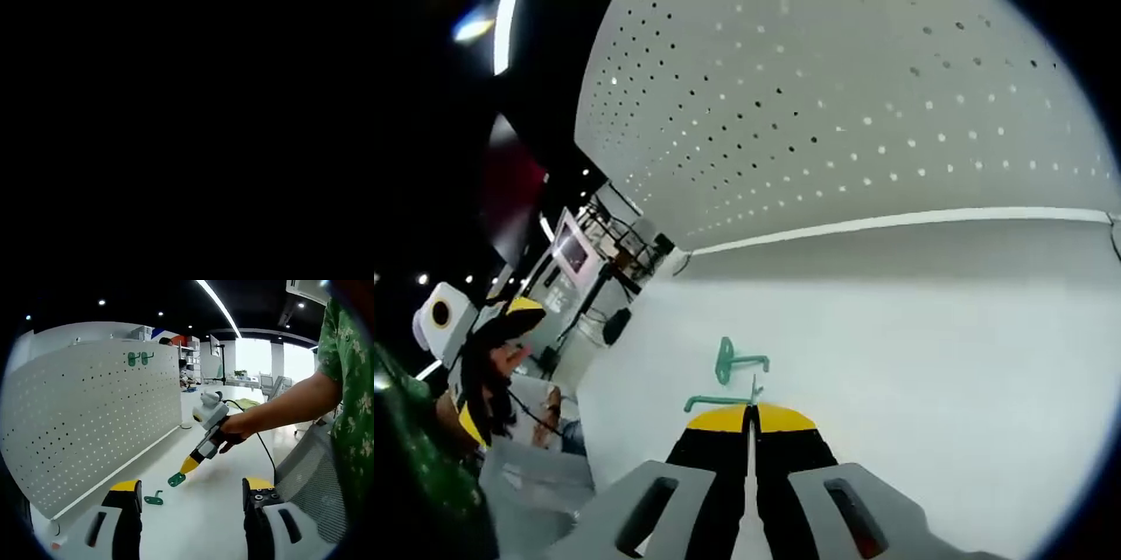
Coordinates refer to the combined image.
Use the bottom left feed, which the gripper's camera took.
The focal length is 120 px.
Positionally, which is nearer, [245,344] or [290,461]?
[290,461]

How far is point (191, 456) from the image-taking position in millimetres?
254

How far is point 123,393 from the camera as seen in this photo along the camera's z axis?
0.303 m

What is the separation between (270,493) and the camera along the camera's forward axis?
68 millimetres

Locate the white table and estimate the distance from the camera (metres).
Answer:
[199,513], 0.209 metres

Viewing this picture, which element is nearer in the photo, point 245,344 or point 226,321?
point 226,321

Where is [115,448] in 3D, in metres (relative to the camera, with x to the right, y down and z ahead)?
(-0.217, 0.076, 0.309)

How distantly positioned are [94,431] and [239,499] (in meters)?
0.386

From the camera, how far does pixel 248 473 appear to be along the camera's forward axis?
0.985ft

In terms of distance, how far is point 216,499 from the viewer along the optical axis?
237mm

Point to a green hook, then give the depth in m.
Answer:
[176, 479], 0.247 m

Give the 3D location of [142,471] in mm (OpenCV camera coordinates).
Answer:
(-142, 145, 331)

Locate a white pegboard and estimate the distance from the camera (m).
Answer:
(99, 414), 0.251 m

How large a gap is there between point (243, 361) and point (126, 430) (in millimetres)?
5592

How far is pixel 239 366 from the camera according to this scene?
4.690 meters

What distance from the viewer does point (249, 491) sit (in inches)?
3.09

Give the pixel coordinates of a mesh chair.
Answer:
(318, 478)

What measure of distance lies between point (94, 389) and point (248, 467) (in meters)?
0.463

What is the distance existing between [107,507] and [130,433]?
328mm

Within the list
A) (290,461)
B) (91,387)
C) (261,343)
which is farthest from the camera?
(261,343)

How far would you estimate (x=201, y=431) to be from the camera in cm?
54.3
